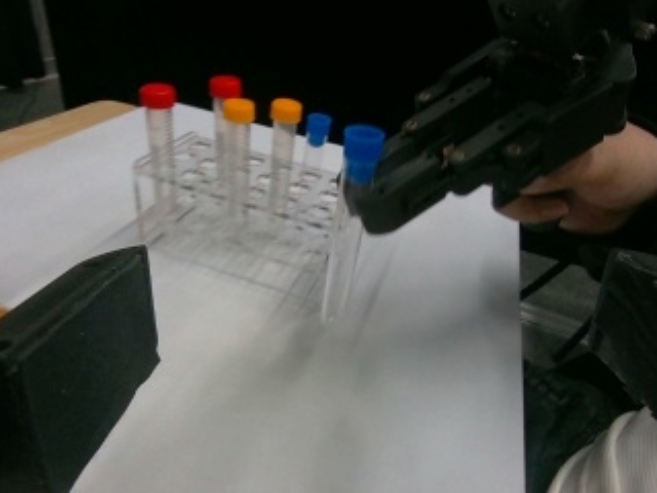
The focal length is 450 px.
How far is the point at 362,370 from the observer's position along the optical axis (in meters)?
0.283

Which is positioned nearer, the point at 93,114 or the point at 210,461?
the point at 210,461

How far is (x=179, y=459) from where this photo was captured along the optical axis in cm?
22.0

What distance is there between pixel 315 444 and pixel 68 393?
19.7 centimetres

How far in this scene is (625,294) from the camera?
0.256 feet

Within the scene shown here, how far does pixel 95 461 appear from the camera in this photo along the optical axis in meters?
0.213

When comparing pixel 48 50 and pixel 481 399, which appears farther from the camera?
pixel 48 50

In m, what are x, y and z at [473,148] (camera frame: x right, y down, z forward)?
(0.061, -0.041, 0.187)

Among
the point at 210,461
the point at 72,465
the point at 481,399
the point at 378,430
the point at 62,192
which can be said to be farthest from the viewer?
the point at 62,192

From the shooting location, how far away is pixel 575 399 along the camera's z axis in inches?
13.85

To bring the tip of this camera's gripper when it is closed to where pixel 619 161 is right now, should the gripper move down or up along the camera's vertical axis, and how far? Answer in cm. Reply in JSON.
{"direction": "up", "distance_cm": 4.8}

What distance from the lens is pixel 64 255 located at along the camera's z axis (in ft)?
1.088

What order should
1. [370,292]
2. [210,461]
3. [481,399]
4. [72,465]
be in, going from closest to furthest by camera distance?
[72,465] → [210,461] → [481,399] → [370,292]

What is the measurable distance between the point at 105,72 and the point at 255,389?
1427 millimetres

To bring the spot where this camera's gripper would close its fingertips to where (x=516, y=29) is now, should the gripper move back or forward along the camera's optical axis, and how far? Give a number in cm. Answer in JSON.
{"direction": "forward", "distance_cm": 8.5}

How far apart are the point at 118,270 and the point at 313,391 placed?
0.209 meters

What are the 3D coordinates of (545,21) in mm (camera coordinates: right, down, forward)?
(87, -91, 178)

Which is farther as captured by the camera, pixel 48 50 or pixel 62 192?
pixel 48 50

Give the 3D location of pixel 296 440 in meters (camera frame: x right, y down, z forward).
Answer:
(-0.017, 0.104, 0.237)

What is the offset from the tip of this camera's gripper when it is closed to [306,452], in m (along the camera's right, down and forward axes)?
(-0.022, 0.102, 0.120)

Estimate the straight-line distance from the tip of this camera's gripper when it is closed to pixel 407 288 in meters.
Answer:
0.254

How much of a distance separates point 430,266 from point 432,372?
12.0 cm

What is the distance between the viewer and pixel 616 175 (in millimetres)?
220

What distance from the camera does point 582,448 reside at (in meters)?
0.317

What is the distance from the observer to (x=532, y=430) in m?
0.325

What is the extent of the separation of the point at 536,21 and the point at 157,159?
24.5 cm

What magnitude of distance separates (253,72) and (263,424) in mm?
1070
